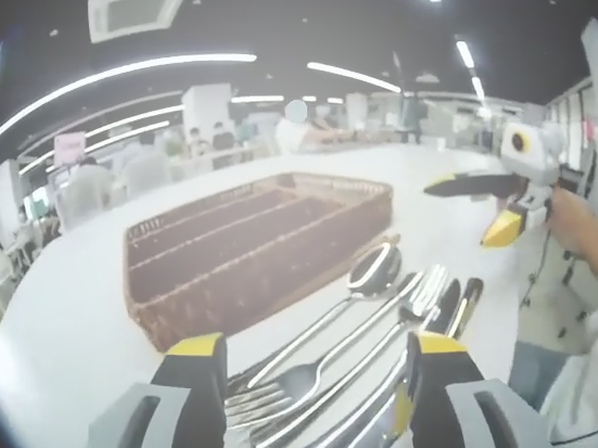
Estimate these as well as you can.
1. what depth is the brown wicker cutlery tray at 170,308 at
5.3 inches
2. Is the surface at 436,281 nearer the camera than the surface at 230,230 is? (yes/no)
yes
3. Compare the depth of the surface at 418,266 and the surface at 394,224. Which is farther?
the surface at 394,224
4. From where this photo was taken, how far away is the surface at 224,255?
9.8 inches
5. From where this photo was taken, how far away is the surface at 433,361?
2.8 inches
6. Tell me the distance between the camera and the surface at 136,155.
60.7 inches
